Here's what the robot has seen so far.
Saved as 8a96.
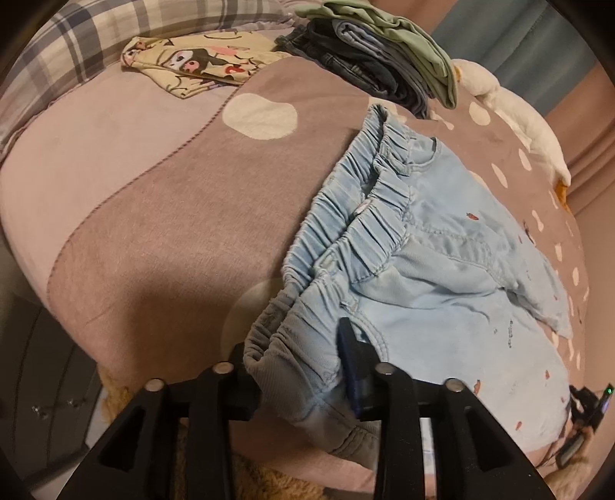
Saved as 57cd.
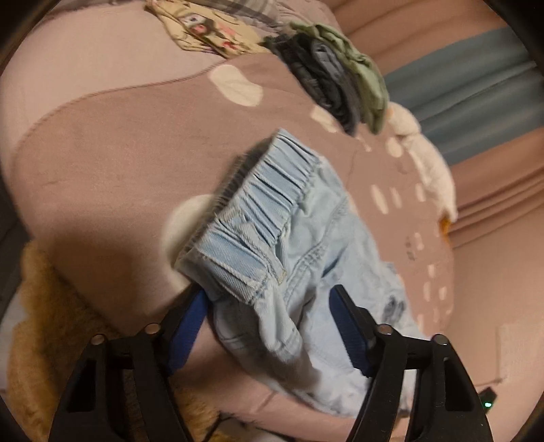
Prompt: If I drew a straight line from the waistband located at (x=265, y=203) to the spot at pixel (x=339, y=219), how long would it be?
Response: Roughly 2.5 in

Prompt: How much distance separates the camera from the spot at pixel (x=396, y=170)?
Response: Roughly 21.5 in

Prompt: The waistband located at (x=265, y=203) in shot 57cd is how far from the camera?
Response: Roughly 4.2 in

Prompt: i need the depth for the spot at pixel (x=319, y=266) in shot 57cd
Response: Roughly 5.0 in

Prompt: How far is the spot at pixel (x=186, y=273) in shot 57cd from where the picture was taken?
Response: Roughly 4.0 in

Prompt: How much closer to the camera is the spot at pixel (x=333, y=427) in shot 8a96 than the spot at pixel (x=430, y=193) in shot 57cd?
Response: 25.2 in

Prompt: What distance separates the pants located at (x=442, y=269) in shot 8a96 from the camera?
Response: Roughly 5.7 in

